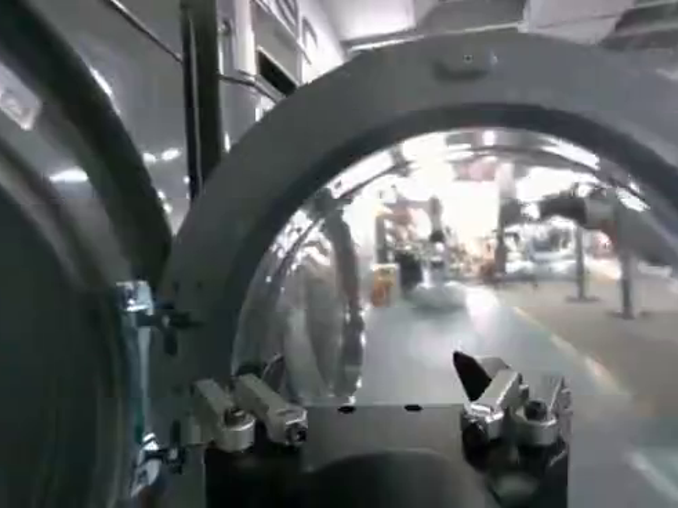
700 millimeters — is pixel [131, 305] closer than that to the camera?
a. No
b. Yes

b

I wonder if pixel [276, 58] is further away from the camera than pixel [126, 221].
a. Yes
b. No

a

Report the depth value at pixel [83, 131].
a. 164 millimeters
b. 1391 millimeters
c. 335 millimeters
d. 682 millimeters

c

Which is nearer to us in this shot, pixel [32, 184] or pixel [112, 24]?
a. pixel [112, 24]
b. pixel [32, 184]

b

If I drew a straight line from pixel [112, 24] to pixel [131, 305], how long would it be?
a. 1678 millimeters
b. 855 millimeters
c. 436 millimeters
d. 222 millimeters

d

distance from pixel [276, 58] to pixel [126, 221]?
a. 427 millimeters
b. 730 millimeters

a

